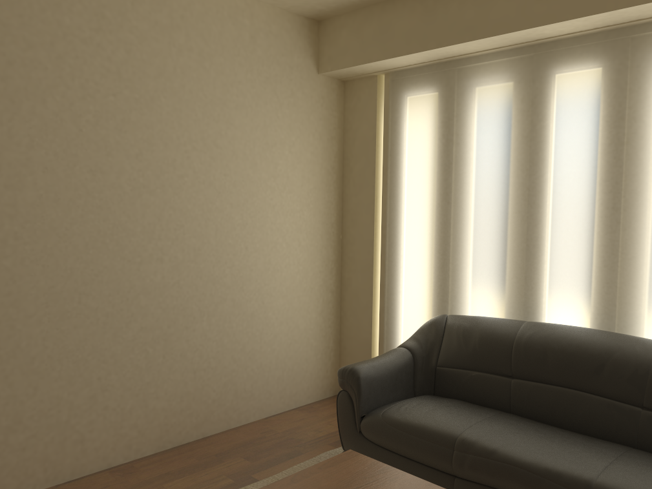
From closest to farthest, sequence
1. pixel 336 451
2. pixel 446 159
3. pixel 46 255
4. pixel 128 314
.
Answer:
pixel 46 255, pixel 128 314, pixel 336 451, pixel 446 159

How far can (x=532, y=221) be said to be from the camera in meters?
3.57

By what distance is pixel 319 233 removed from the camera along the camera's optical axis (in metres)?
4.56

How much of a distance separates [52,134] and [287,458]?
7.67 ft

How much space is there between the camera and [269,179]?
4165mm

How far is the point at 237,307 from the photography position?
4023 millimetres

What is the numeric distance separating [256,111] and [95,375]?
2028 mm

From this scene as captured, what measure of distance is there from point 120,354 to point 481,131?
2688mm

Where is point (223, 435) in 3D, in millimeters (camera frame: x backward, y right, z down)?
(-3920, -699, 1308)

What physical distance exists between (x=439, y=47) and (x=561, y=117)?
889mm

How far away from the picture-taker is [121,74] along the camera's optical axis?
10.9 ft

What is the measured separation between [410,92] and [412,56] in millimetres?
341

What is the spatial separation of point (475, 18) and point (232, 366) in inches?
110

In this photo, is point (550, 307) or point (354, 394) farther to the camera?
point (550, 307)

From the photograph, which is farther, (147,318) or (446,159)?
(446,159)

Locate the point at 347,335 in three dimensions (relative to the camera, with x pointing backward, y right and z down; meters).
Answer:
(-4.73, 0.18, 0.75)

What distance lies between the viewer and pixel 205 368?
12.7 feet

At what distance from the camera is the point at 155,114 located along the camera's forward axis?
3.50m

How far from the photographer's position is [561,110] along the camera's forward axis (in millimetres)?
3420

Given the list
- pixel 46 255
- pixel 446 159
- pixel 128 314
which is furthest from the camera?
pixel 446 159

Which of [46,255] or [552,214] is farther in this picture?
[552,214]

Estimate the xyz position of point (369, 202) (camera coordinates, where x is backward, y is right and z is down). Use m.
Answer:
(-4.52, 0.34, -0.33)

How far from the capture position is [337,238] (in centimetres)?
471
